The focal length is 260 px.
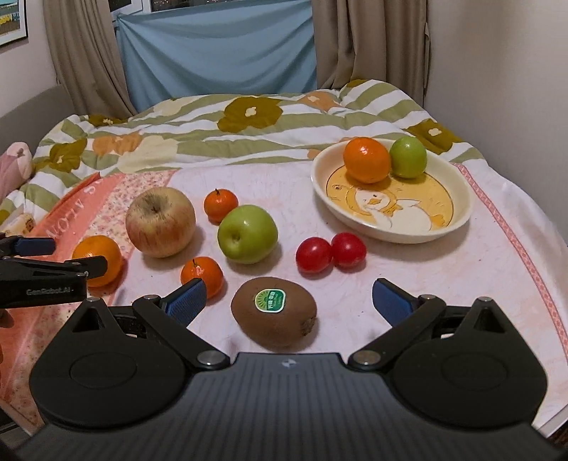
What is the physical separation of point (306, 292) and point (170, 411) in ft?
0.500

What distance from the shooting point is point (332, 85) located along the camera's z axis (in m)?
1.235

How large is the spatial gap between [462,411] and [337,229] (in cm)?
24.5

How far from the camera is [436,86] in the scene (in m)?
1.126

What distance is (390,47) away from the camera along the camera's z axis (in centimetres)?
110.8

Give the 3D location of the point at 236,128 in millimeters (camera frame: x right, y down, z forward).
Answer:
(-183, -321, 904)

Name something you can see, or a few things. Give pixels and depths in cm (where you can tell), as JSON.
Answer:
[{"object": "wall", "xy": [504, 89]}, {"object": "cream dish", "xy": [458, 220], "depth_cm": 23.4}, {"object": "stickered kiwi", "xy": [273, 312], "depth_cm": 16.8}, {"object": "small green fruit", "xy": [408, 157], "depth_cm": 30.6}, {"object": "red apple", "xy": [160, 222], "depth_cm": 22.1}, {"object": "green apple", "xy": [247, 234], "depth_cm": 22.1}]

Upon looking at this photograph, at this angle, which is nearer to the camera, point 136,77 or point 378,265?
point 378,265

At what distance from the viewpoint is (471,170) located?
34.8 cm

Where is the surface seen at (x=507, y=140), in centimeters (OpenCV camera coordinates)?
(84.8, -30.2, 72.6)

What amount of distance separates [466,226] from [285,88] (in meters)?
1.416

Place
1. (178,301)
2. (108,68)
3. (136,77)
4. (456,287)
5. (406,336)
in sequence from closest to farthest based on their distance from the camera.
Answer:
(406,336), (178,301), (456,287), (108,68), (136,77)

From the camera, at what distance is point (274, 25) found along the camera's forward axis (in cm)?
118.1

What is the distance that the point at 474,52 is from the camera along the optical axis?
75.2 centimetres

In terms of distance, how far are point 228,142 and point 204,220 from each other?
0.591 m

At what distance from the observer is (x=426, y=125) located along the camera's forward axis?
0.867 m

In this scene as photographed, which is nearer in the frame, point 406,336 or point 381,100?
point 406,336

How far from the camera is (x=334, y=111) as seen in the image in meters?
1.023
